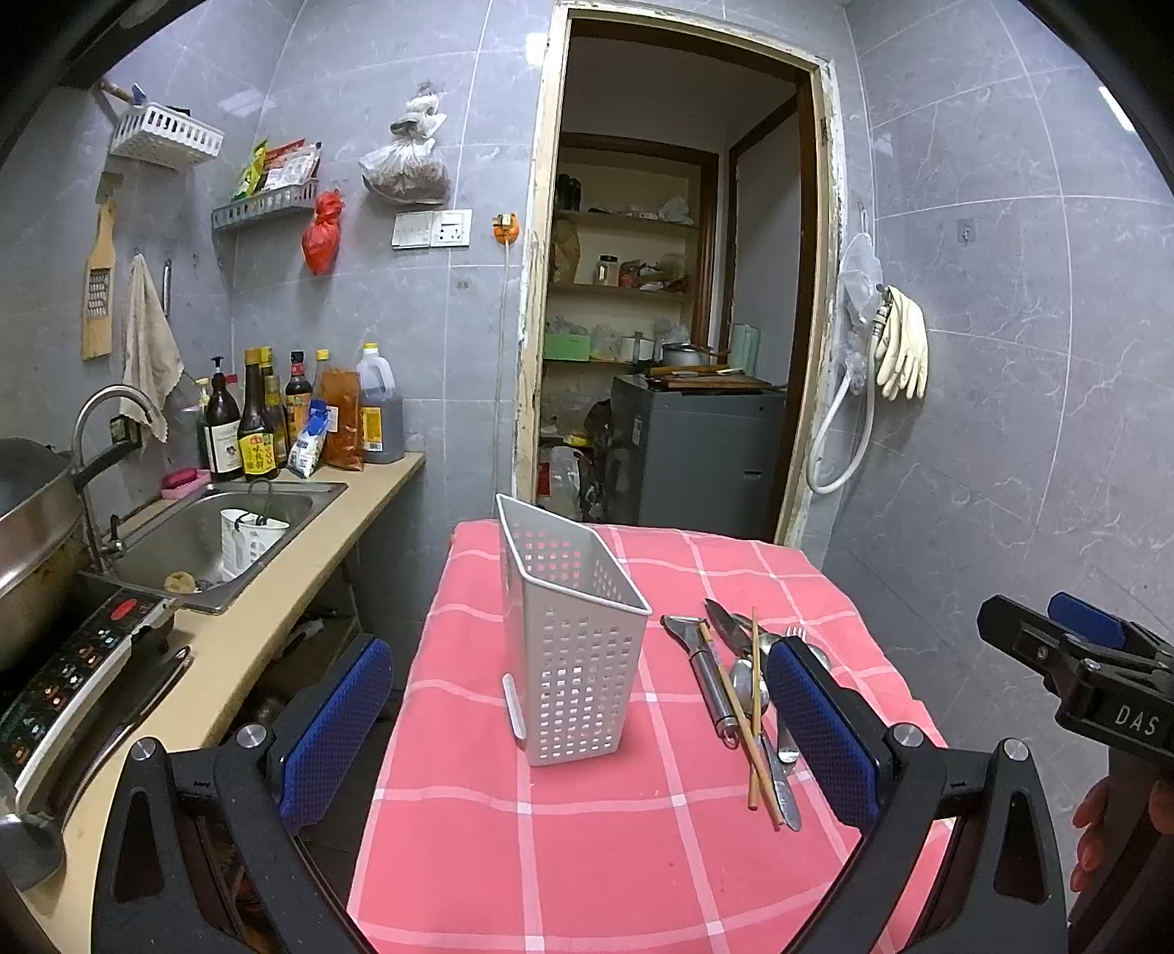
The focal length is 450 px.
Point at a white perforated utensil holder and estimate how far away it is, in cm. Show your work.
Position in the image: (569, 635)
Edge pixels: (522, 630), (648, 617)
Apparent span = √((648 - 522)² + (630 - 617)²) = 127 px
Real span ≈ 7.2 cm
Distance = focal length × real span / apparent span = 450 × 7.2 / 127 = 25.5 cm
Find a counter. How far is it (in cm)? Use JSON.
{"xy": [243, 630], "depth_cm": 36.1}
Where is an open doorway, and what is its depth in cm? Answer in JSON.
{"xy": [660, 330], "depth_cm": 215.8}
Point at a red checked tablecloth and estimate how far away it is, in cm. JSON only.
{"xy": [587, 821], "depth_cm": 24.7}
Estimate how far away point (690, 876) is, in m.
0.207
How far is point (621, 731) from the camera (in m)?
0.298
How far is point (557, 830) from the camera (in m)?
0.238
